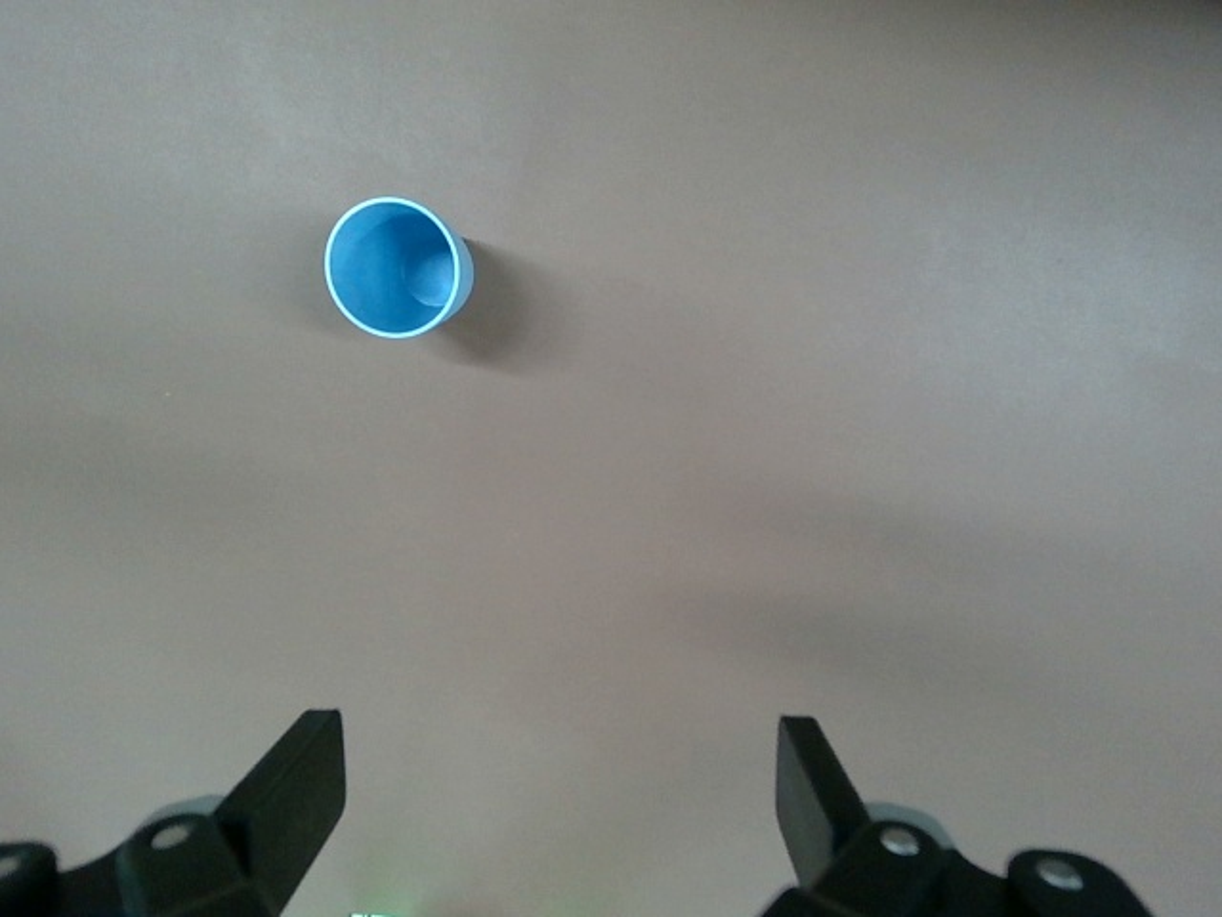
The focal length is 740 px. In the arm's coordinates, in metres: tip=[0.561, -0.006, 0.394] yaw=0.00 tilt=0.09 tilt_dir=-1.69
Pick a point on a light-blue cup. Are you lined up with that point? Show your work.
Light-blue cup: at (401, 268)
Spot straight below the gripper: (601, 433)
Offset right in the picture ~ -0.139 m
Offset up in the picture ~ 0.120 m
Picture right, in the arm's axes = (cos(yaw), sin(yaw)) = (cos(0.00), sin(0.00)) = (1.000, 0.000)
Picture up, in the arm's axes = (-sin(yaw), cos(yaw)) = (0.000, 1.000)
Move = offset right * picture right + offset up * picture up = -0.139 * (1.000, 0.000) + 0.120 * (0.000, 1.000) = (-0.139, 0.120) m
New position = tip + move = (0.561, -0.006) + (-0.139, 0.120) = (0.422, 0.114) m
Length of the move = sqrt((-0.139)**2 + 0.120**2) = 0.184 m
Lined up (within 0.02 m)? 0.184 >= 0.02, so no
